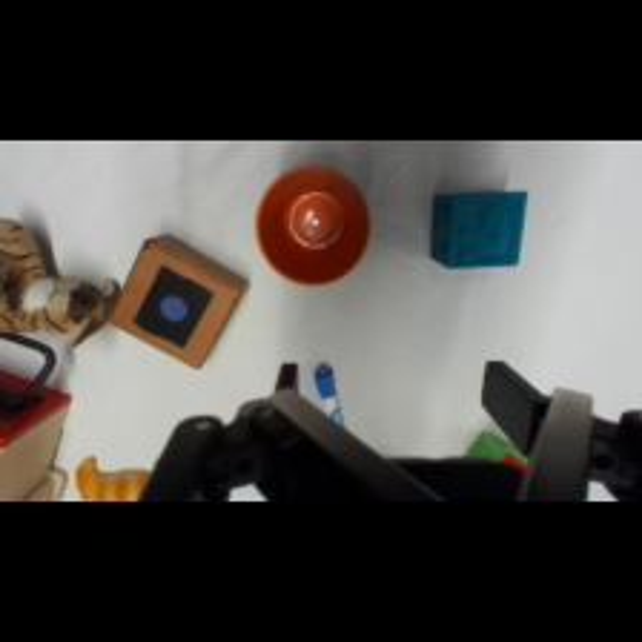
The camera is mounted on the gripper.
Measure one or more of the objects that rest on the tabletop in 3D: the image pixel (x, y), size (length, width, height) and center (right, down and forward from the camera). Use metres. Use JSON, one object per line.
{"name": "teal cube block", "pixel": [477, 230], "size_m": [0.058, 0.054, 0.053], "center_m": [0.124, -0.076, 0.289]}
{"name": "brown wooden box", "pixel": [227, 288], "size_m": [0.092, 0.089, 0.038], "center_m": [-0.124, -0.020, 0.317]}
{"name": "orange bowl", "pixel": [313, 222], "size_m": [0.080, 0.079, 0.073], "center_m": [-0.005, -0.076, 0.280]}

